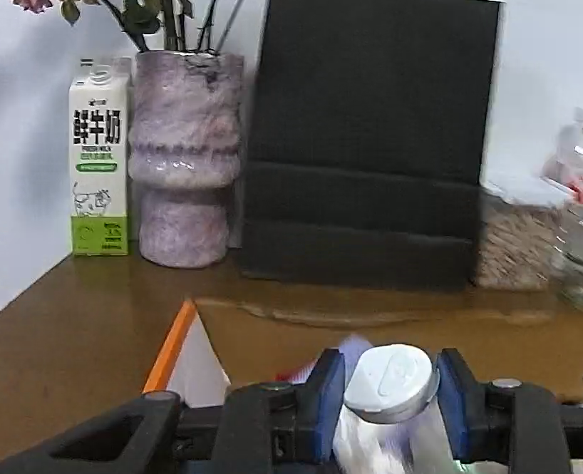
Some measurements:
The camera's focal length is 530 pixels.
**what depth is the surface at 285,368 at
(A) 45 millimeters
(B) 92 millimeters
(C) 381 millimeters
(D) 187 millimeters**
(C) 381 millimeters

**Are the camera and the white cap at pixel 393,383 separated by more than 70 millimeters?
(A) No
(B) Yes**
(B) Yes

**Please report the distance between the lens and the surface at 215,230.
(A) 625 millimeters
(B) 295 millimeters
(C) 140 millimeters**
(A) 625 millimeters

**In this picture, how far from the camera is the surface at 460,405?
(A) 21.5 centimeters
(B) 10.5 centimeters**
(B) 10.5 centimeters

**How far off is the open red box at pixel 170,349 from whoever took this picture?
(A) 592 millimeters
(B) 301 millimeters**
(B) 301 millimeters

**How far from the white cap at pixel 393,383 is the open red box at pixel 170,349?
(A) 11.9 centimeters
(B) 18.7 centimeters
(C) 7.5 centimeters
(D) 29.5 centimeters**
(B) 18.7 centimeters

